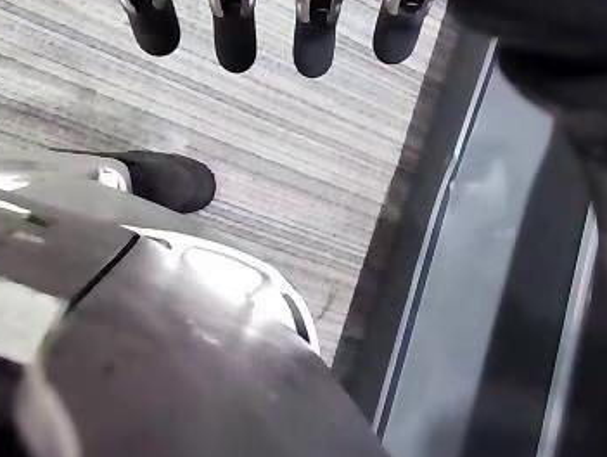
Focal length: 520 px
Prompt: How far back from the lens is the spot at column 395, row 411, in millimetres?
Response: 513 mm

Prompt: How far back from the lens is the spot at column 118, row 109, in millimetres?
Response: 536 mm

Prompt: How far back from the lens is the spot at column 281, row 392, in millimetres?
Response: 117 mm

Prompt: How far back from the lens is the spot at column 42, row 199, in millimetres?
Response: 215 mm

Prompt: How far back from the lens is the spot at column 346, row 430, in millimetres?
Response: 119 mm

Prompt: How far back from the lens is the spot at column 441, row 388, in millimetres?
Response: 534 mm

